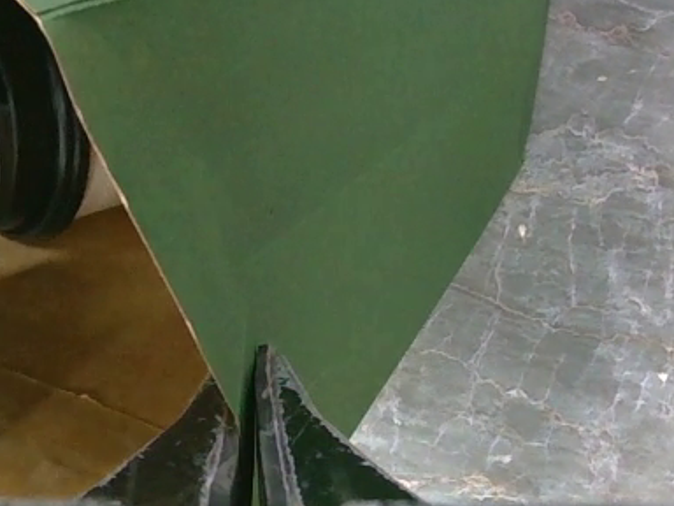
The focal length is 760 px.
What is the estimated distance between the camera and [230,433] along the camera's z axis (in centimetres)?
10.1

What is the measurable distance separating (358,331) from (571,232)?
0.17m

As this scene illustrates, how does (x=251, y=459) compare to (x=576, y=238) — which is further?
(x=576, y=238)

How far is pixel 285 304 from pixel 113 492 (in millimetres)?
72

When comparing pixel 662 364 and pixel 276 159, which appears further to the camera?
pixel 662 364

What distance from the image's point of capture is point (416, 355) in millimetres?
336

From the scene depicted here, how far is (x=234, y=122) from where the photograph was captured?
0.410 ft

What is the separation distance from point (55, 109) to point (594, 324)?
22.3cm

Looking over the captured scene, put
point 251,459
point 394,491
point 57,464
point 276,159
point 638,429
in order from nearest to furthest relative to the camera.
1. point 394,491
2. point 251,459
3. point 276,159
4. point 57,464
5. point 638,429

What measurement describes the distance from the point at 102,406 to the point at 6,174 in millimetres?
91

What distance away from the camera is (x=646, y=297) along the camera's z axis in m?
0.32

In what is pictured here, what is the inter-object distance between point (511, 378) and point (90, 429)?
0.634 ft

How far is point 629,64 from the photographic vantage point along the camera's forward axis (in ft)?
1.12

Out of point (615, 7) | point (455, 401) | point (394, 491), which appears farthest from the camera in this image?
point (615, 7)

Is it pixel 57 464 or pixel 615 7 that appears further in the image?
pixel 615 7

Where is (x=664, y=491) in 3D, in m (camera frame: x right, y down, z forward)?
(0.123, 0.090, 0.297)

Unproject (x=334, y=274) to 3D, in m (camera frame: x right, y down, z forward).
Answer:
(-0.001, 0.005, 0.169)

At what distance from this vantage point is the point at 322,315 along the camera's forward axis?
0.546ft

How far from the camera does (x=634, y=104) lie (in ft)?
1.10

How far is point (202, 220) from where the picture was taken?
12.0cm

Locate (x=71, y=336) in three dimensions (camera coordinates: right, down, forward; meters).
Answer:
(-0.079, 0.025, 0.217)

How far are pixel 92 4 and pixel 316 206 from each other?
7.2 centimetres

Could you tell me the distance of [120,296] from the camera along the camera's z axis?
23.7 centimetres
